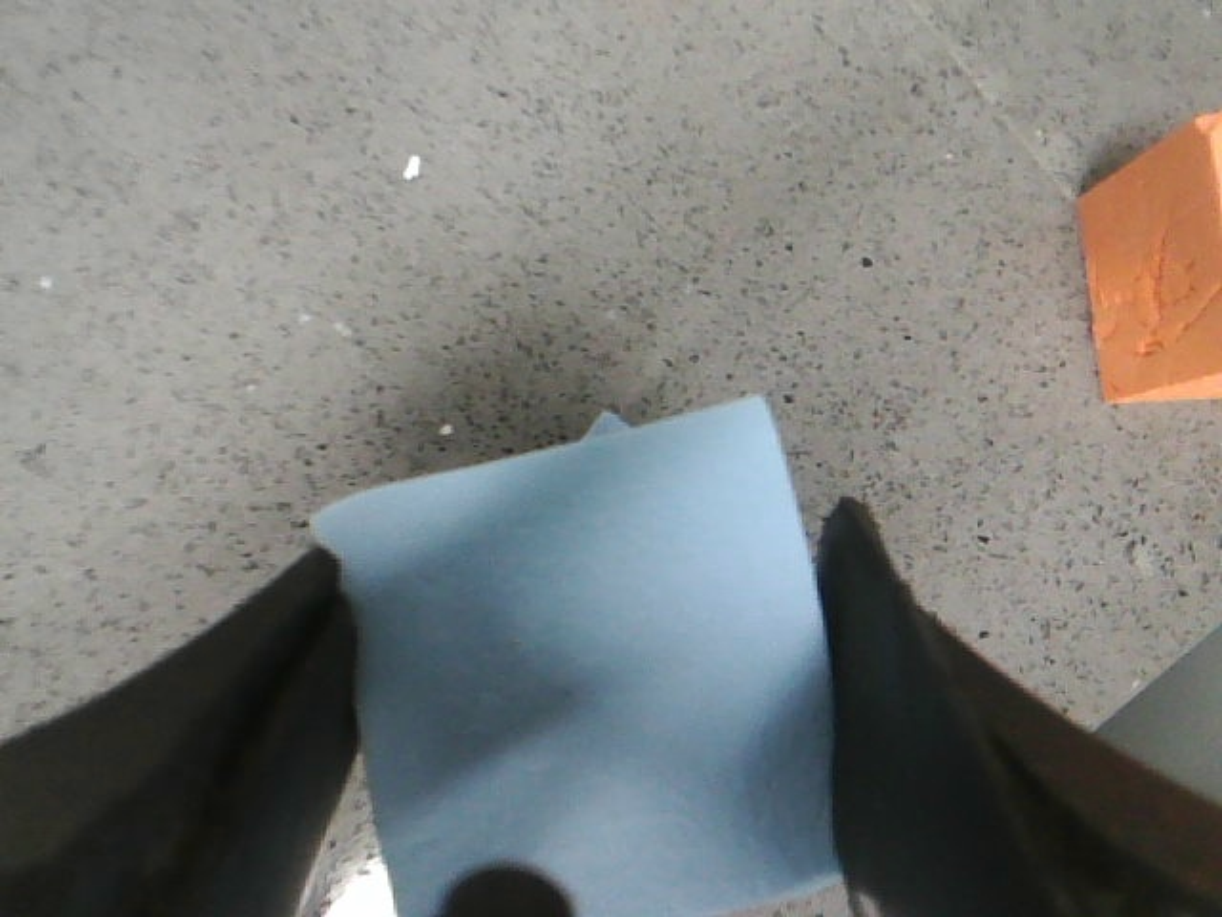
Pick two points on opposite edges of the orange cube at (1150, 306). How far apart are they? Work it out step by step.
True size: about 6.6 cm
Edge pixels: (1150, 149), (1150, 400)
Size in the image = 400 - 149 = 251 px
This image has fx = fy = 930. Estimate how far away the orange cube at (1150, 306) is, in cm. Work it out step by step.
Distance from the camera = focal length * true size / size in the image = 930 * 6.6 / 251 = 24.5 cm
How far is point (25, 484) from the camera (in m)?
0.256
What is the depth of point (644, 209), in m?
0.276
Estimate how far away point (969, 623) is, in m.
0.263
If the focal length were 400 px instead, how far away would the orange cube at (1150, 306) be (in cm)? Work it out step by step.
Distance from the camera = focal length * true size / size in the image = 400 * 6.6 / 251 = 10.5 cm
